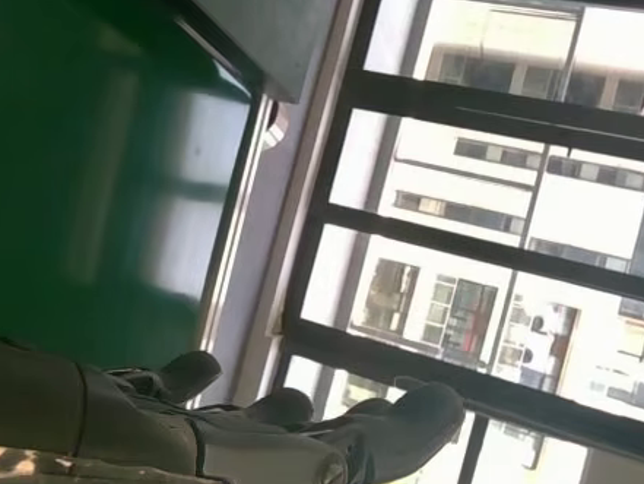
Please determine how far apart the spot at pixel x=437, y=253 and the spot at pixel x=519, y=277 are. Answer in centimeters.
34.8 cm.
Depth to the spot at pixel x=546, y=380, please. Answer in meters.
2.547 m.
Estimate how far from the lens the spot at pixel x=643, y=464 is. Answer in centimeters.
235.3 cm.
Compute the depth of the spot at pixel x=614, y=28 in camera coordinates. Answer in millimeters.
2713 mm.
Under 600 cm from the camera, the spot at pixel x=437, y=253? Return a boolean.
True
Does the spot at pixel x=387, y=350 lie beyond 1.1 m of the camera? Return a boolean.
True
